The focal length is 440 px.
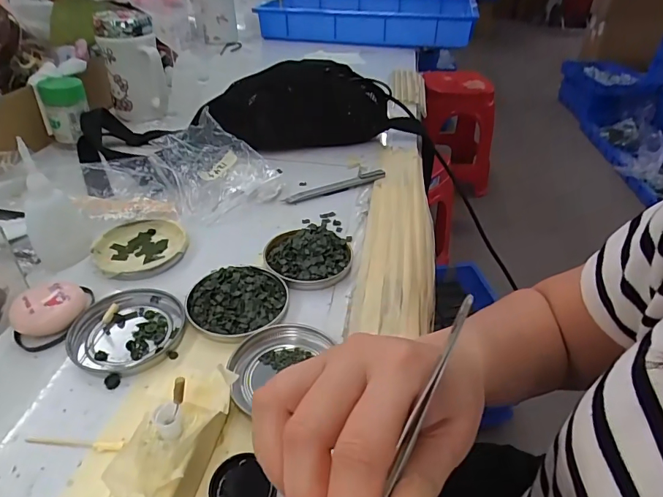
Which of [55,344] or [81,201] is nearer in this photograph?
[55,344]

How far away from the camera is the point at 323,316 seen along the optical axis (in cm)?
34.7

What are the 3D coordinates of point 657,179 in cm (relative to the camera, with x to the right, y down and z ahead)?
(154.2, -32.7, 205.9)

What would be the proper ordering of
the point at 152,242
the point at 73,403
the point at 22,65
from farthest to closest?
the point at 22,65 > the point at 152,242 > the point at 73,403

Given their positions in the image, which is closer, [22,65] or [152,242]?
[152,242]

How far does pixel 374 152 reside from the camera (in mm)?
589

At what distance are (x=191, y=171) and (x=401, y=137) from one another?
0.30m

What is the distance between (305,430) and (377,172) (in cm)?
40.6

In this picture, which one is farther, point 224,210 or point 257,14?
point 257,14

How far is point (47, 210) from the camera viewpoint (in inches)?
14.29

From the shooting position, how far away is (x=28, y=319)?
31.1 cm

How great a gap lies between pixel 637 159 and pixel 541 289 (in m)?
2.27

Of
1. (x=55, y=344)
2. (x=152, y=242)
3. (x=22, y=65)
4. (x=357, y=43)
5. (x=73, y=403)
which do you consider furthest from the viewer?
(x=357, y=43)

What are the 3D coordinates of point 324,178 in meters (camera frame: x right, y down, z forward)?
(-0.009, -0.084, 0.523)

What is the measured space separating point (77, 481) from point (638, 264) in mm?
357

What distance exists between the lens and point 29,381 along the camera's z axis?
29.1 cm

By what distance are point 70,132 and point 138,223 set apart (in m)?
0.23

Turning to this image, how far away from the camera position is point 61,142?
1.878 ft

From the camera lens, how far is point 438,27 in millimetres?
1063

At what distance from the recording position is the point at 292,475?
6.02 inches

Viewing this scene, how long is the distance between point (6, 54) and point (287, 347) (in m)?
0.55

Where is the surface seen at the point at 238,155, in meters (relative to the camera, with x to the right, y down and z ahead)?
(-0.105, -0.105, 0.492)

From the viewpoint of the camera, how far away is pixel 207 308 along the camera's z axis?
0.34 meters
